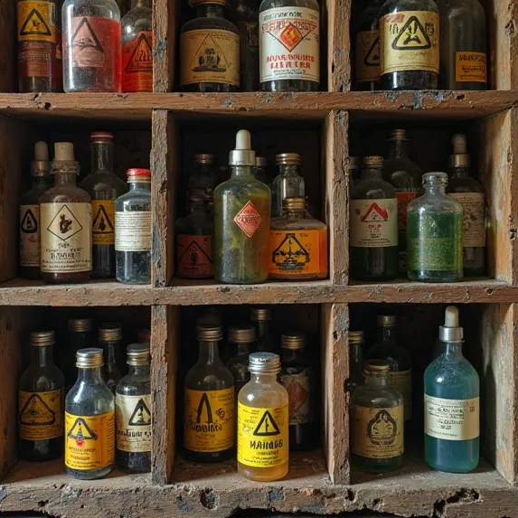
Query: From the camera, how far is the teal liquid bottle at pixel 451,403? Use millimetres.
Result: 663
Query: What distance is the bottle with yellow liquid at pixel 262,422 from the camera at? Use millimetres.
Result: 644
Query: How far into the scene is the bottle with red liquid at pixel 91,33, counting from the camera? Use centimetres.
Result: 65.9
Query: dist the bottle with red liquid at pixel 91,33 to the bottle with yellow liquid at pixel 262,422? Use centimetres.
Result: 37.2
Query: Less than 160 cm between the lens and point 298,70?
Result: yep
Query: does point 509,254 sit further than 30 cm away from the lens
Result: yep
